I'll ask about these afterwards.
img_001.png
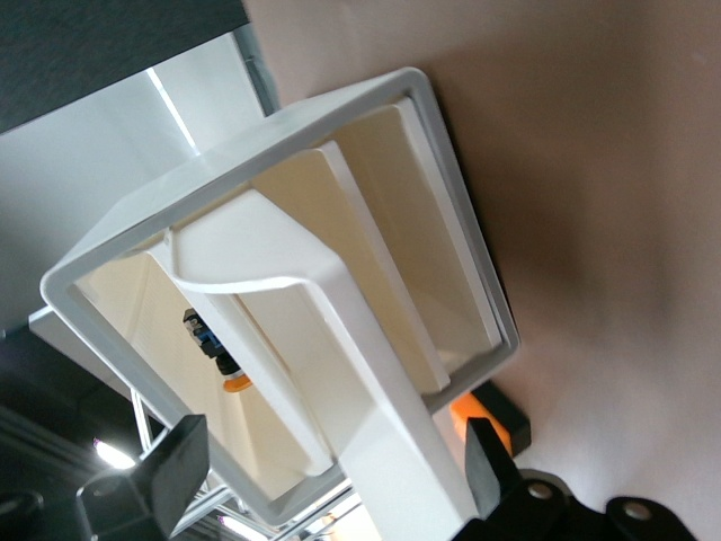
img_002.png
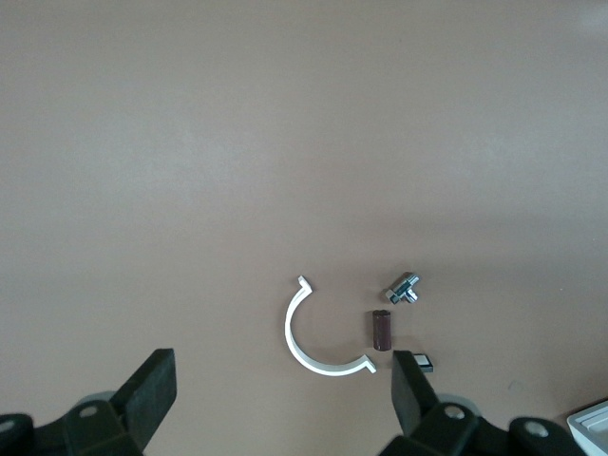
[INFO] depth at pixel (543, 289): 61.4 centimeters
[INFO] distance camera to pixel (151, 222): 59.8 centimeters
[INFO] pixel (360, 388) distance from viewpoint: 63.2 centimeters
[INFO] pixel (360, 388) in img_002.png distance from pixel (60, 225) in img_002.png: 57.1 centimeters
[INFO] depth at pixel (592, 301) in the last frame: 61.7 centimeters
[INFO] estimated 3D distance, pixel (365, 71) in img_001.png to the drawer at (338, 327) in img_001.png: 32.5 centimeters
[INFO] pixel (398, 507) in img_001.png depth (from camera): 34.4 centimeters
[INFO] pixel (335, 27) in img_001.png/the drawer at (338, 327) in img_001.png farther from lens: pixel (335, 27) in img_001.png
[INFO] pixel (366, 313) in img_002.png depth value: 61.7 centimeters
